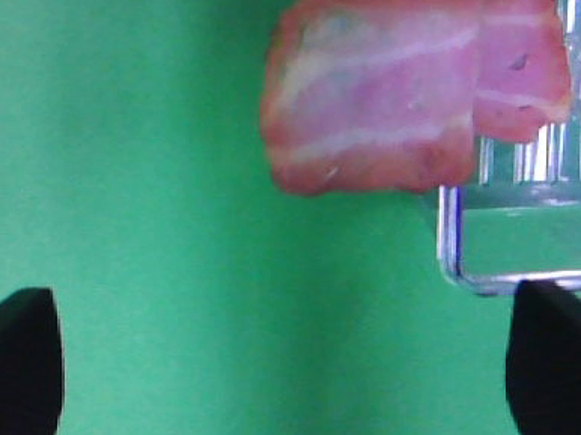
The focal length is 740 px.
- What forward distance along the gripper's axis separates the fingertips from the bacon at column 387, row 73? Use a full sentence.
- Along the tool axis, the bacon at column 387, row 73 sits beyond the tool tip by 0.046m.
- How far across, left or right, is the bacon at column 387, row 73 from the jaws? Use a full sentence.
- The side-to-side move that centers the gripper on the bacon at column 387, row 73 is 0.022m to the right.
